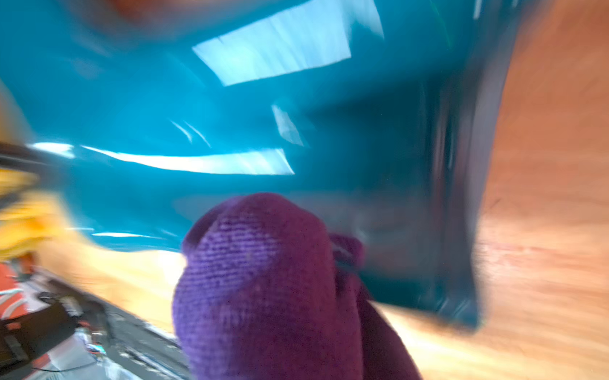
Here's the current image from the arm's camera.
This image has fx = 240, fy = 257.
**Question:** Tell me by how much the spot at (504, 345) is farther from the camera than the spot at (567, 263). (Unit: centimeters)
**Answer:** 2.1

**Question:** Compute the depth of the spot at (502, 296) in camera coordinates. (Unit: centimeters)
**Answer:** 12.7

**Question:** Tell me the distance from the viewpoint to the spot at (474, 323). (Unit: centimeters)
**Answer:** 13.7

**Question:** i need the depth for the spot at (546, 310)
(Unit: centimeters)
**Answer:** 11.9

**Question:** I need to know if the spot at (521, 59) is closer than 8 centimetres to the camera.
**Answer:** No

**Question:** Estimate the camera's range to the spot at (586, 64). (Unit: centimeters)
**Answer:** 9.3

